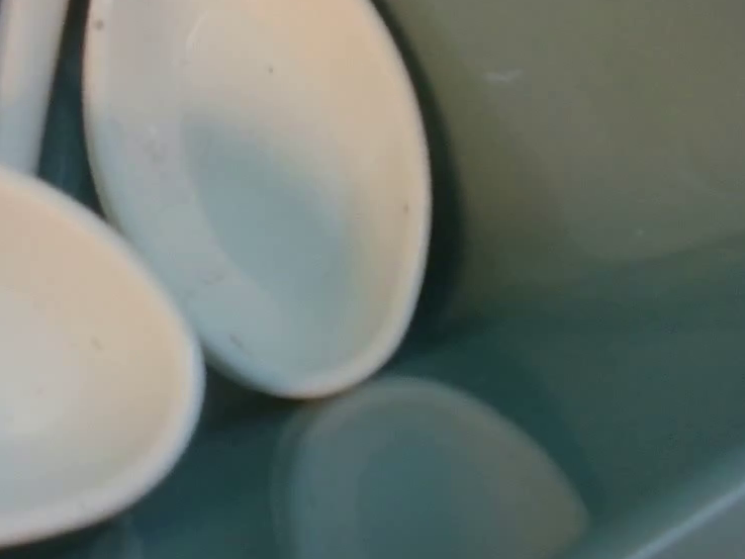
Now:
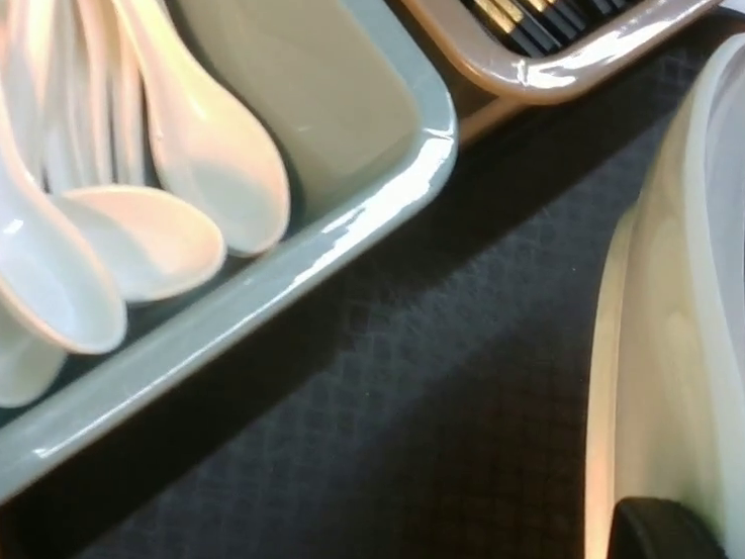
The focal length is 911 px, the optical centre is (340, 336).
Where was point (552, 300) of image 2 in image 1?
out of view
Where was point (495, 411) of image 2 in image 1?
out of view
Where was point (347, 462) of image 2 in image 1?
out of view
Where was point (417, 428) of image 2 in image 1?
out of view
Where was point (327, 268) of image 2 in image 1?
out of view
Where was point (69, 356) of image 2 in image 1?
out of view
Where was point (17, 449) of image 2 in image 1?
out of view
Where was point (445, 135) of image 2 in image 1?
out of view
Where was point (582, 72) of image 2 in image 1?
out of view
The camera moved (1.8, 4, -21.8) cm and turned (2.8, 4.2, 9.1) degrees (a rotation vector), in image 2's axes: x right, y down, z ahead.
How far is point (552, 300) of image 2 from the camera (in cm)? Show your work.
Match in image 1: out of view, so can't triangulate
Depth by eye ≈ 36.1 cm
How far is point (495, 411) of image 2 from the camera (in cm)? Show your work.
Match in image 1: out of view, so can't triangulate
Depth by eye ≈ 34.3 cm
